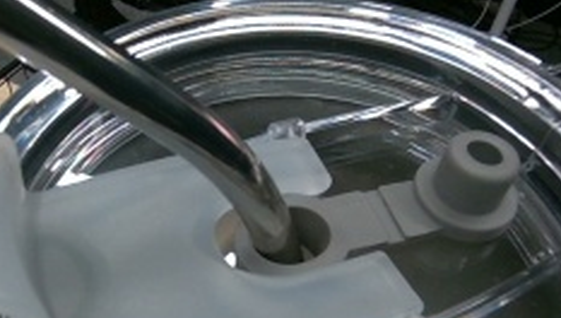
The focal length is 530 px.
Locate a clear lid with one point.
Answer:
(403, 246)

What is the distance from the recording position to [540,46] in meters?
1.79

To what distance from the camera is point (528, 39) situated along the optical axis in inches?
70.71

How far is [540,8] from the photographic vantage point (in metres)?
1.78

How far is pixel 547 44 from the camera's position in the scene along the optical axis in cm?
180.9
